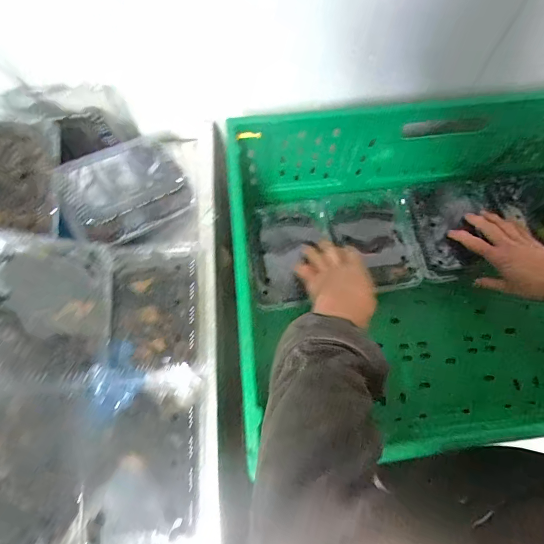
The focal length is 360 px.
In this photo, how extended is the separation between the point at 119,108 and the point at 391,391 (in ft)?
1.84

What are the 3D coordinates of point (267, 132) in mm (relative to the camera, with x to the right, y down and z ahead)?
(-5, -179, 467)

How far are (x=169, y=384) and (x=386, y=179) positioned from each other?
1.492ft

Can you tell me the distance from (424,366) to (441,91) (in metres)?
0.49

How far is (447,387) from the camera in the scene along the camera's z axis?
1.736 feet

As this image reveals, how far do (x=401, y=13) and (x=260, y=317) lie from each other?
0.41 metres

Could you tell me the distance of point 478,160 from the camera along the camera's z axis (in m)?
0.59

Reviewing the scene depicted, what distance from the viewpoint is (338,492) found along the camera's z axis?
19.0 centimetres

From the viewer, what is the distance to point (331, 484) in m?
0.19

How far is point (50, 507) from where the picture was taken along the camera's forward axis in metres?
0.36

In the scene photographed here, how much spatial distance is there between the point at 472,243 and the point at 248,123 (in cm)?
35.6

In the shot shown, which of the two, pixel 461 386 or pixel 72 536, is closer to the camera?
pixel 72 536

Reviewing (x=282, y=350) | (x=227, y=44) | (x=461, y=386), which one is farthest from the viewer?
(x=227, y=44)

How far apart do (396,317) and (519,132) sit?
337mm

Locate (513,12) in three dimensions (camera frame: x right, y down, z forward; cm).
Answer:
(33.2, -35.7, 50.1)

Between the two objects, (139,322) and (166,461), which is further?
(139,322)

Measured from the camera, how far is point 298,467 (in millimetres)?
204

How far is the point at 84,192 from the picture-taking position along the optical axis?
0.46 m

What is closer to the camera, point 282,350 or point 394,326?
point 282,350

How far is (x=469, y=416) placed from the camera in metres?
0.51

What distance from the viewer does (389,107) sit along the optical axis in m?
0.45

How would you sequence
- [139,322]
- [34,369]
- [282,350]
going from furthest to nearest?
[139,322], [34,369], [282,350]

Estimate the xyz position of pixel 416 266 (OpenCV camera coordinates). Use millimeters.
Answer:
(216, -9, 547)
